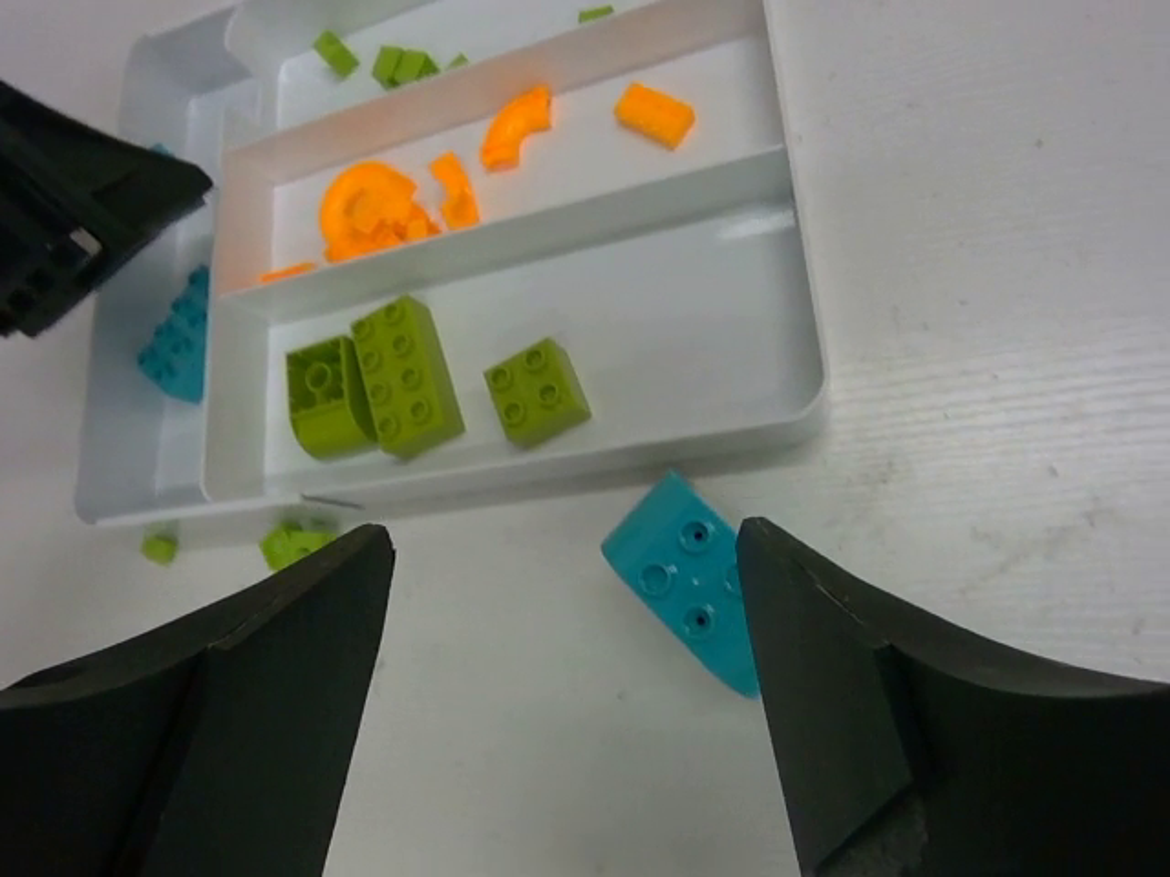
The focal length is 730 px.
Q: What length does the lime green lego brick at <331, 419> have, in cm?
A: 5.1 cm
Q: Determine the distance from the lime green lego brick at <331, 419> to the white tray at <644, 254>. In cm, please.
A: 15.1 cm
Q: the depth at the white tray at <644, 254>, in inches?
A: 11.8 in
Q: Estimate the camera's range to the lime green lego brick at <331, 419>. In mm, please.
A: 312 mm
